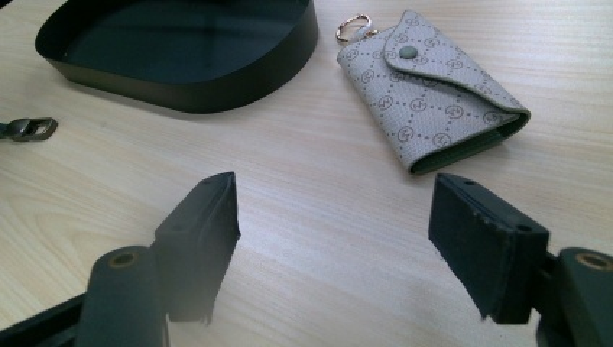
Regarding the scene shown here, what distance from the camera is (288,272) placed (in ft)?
0.499

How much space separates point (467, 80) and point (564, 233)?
82 millimetres

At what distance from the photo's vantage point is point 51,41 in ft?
1.048

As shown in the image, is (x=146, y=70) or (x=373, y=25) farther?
(x=146, y=70)

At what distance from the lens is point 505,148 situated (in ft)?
0.533

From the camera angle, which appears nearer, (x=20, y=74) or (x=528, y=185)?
(x=528, y=185)

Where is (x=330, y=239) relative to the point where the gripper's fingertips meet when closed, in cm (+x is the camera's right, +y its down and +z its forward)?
(0.4, 2.4, 4.4)

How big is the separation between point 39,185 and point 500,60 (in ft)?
1.076

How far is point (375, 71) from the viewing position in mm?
184

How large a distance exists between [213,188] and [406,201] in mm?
104

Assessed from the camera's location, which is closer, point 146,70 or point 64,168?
point 64,168

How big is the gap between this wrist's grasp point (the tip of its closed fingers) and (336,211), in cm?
5.4

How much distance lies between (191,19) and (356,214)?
266mm

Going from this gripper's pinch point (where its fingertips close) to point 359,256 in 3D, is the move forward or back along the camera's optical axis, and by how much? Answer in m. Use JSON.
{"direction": "forward", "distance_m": 0.036}

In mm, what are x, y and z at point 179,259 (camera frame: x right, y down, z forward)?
(-28, 19, 69)

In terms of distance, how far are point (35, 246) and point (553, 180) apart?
0.295 meters

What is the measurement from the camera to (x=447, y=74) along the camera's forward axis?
163 mm

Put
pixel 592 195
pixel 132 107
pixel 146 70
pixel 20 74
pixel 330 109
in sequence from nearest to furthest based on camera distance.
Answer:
pixel 592 195, pixel 330 109, pixel 132 107, pixel 146 70, pixel 20 74

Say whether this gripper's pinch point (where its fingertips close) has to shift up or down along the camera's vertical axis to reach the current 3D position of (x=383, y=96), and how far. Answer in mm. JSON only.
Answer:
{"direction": "up", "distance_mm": 52}

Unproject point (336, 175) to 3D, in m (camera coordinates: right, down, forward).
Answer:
(0.017, 0.001, 0.176)

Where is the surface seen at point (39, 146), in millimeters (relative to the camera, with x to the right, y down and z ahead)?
(-216, -22, 253)

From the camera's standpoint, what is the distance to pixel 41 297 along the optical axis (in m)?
0.174

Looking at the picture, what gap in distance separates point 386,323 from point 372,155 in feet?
0.286

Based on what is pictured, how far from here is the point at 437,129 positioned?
15.5 centimetres

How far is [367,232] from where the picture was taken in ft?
0.507

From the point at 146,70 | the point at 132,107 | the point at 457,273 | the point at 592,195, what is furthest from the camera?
the point at 146,70

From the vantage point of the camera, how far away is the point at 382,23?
0.794ft
